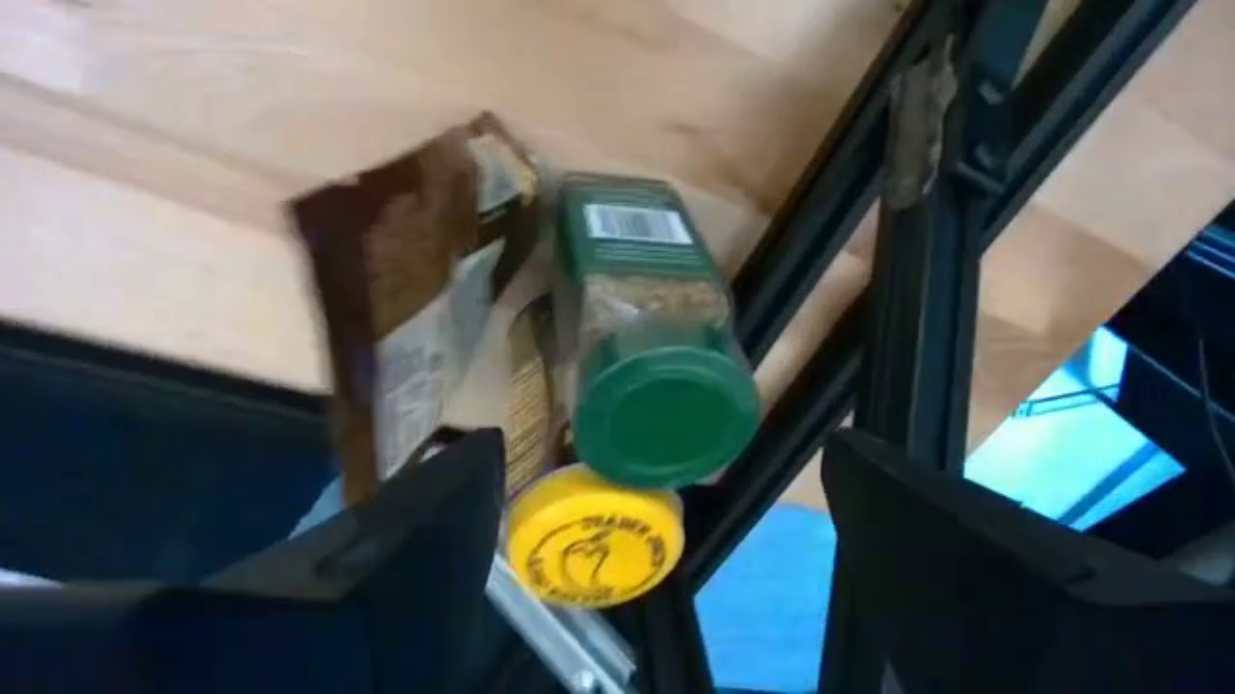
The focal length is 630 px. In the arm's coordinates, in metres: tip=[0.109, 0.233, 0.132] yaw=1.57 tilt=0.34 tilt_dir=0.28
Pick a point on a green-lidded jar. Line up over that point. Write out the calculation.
Green-lidded jar: at (647, 338)
Where the gripper would land: (607, 144)
Error right in the picture ≈ 0.000 m
Error up in the picture ≈ -0.006 m
Picture right, in the arm's axes = (cos(yaw), sin(yaw)) = (cos(1.57), sin(1.57)) = (0.001, 1.000)
Picture up, in the arm's axes = (-sin(yaw), cos(yaw)) = (-1.000, 0.001)
Move = error right × picture right + error up × picture up = 0.000 × (0.001, 1.000) + (-0.006) × (-1.000, 0.001) = (0.006, 0.000) m
New position = tip + move = (0.109, 0.233) + (0.006, 0.000) = (0.115, 0.233) m
Length of the move = √(0.006² + 0.000²) = 0.006 m
Already lined up (within 0.02 m)? 0.006 < 0.02, so yes
